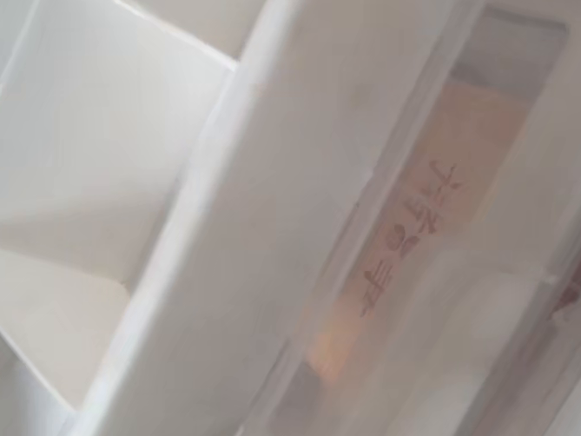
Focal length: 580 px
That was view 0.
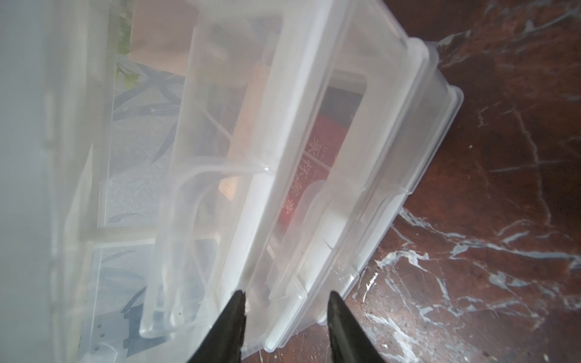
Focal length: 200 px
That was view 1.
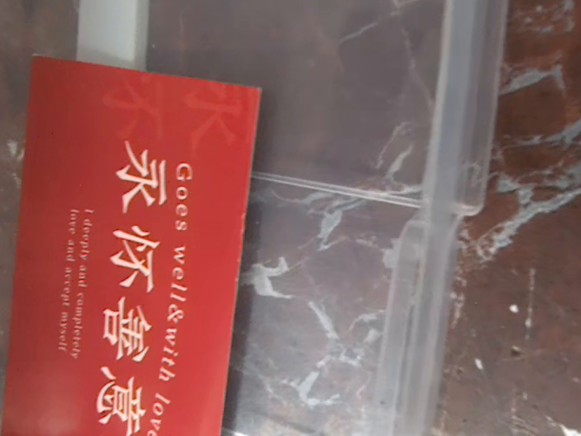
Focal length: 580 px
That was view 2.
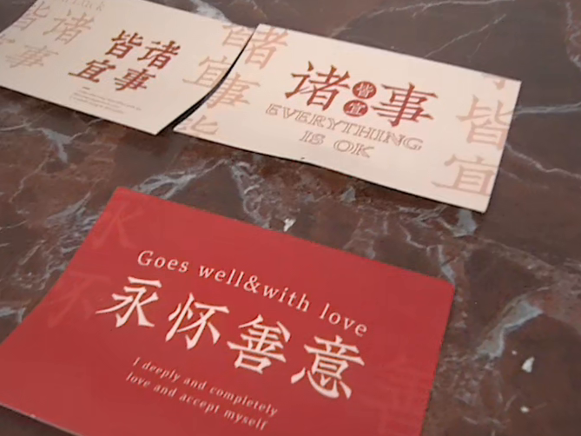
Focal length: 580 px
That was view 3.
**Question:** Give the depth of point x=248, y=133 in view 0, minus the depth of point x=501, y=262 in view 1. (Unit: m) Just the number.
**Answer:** -0.04

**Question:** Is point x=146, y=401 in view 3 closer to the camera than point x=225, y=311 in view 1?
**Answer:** No

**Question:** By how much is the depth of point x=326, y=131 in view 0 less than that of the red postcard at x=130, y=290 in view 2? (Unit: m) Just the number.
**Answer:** 0.12

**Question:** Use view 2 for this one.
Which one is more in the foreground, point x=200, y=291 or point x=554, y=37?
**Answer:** point x=554, y=37

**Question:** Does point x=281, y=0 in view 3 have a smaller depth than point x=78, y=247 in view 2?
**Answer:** No

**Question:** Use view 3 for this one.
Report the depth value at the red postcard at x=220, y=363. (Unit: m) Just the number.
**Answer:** 0.20

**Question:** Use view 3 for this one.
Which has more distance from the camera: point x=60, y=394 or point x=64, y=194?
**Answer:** point x=64, y=194

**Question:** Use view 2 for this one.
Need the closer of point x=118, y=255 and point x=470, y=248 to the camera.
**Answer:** point x=470, y=248

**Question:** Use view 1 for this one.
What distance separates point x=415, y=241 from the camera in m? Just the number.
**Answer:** 0.16

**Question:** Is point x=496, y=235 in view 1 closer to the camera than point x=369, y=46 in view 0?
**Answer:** No

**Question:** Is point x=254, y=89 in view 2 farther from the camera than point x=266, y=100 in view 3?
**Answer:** No

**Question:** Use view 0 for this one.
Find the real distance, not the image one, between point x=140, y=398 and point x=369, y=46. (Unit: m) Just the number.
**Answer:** 0.06

